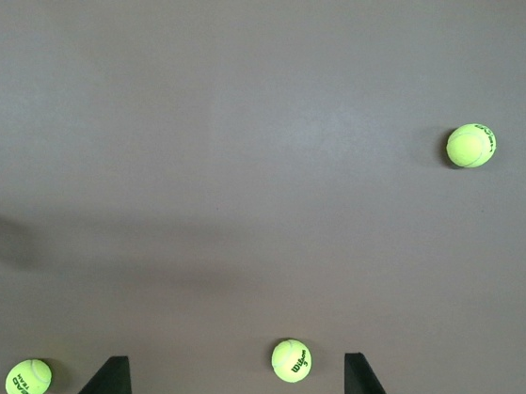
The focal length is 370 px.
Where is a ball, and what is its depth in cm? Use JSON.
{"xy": [471, 143], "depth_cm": 54.0}
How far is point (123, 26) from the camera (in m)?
0.57
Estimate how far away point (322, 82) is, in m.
0.58
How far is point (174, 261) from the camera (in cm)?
63.5
